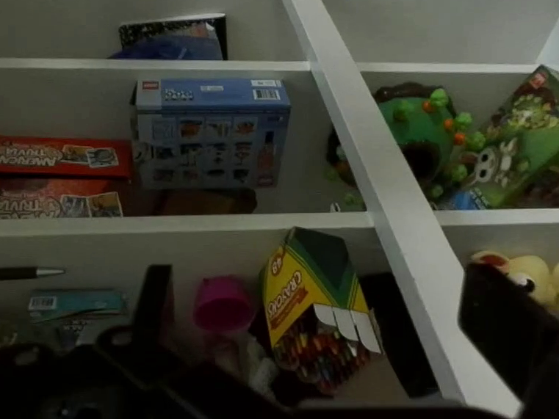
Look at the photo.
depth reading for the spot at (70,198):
25.6 inches
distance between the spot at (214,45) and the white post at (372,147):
17.3 inches
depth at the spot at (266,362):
21.6 inches
